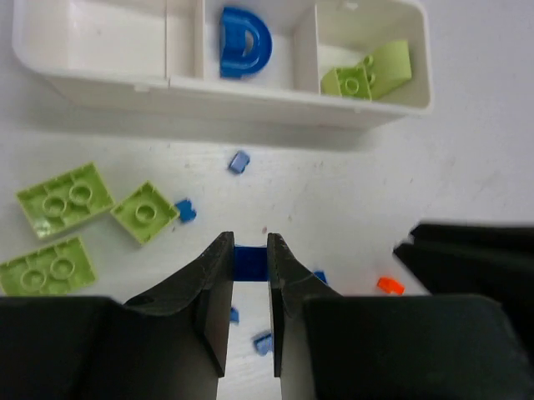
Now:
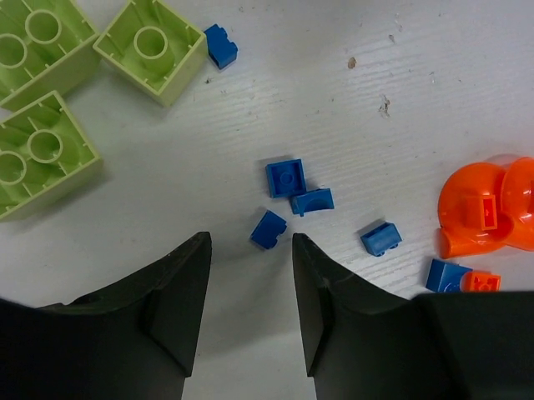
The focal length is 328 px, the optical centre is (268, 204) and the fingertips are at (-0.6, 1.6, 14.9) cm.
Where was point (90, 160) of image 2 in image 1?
[92, 281]
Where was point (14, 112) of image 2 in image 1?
[47, 243]
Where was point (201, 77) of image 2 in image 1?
[169, 228]
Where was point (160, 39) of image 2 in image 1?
[152, 211]
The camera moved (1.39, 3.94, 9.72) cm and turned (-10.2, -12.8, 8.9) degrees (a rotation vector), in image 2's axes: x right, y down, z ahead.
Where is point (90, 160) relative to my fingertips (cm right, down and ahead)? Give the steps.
Same point in image 1: (92, 281)
Lens distortion: small
Corrected for the turn = (92, 281) rotated by (10.2, 12.8, -8.9) degrees = (189, 235)
Shift in x = 189 − 90 = 99 px
Pixels from centre = 189 − 268 = -79 px
Depth = (focal length × move right − pixels from centre × move ahead) ÷ shift = (328 × 1.39 − (-79) × 9.72) ÷ 99 = (455.92 − (-767.88)) ÷ 99 = 1223.8 ÷ 99 = 12.4 cm
Right of the camera = (x − centre x) × depth ÷ focal length = (90 − 268) × 12.4 ÷ 328 = -6.7 cm
Down from the camera = (y − centre y) × depth ÷ focal length = (160 − 204) × 12.4 ÷ 328 = -1.7 cm
From the fingertips = (right, down, depth) − fingertips = (-6.7, -1.7, 12.4) − (-0.6, 1.6, 14.9) = (-6.1, -3.3, -2.5) cm
Between the fingers? no
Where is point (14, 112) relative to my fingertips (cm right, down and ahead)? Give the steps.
Same point in image 1: (47, 243)
Lens distortion: small
Corrected for the turn = (47, 243) rotated by (10.2, 12.8, -8.9) degrees = (146, 208)
Shift in x = 146 − 14 = 132 px
Pixels from centre = 146 − 268 = -122 px
Depth = (focal length × move right − pixels from centre × move ahead) ÷ shift = (328 × 1.39 − (-122) × 9.72) ÷ 132 = (455.92 − (-1185.84)) ÷ 132 = 1641.76 ÷ 132 = 12.4 cm
Right of the camera ≈ -9.7 cm
Down from the camera ≈ -3.6 cm
From the fingertips = (right, down, depth) − fingertips = (-9.7, -3.6, 12.4) − (-0.6, 1.6, 14.9) = (-9.1, -5.2, -2.5) cm
Between the fingers? no
